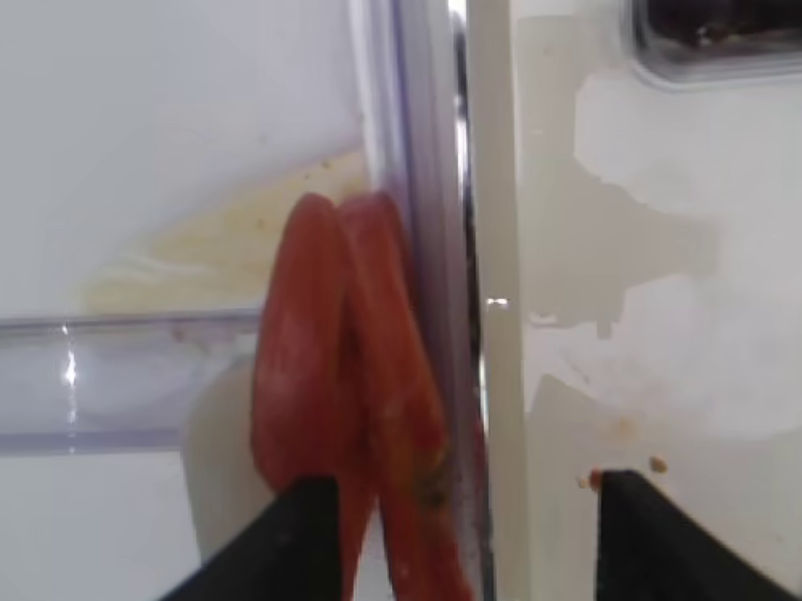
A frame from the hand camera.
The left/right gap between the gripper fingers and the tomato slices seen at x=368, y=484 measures 1.9 cm left.
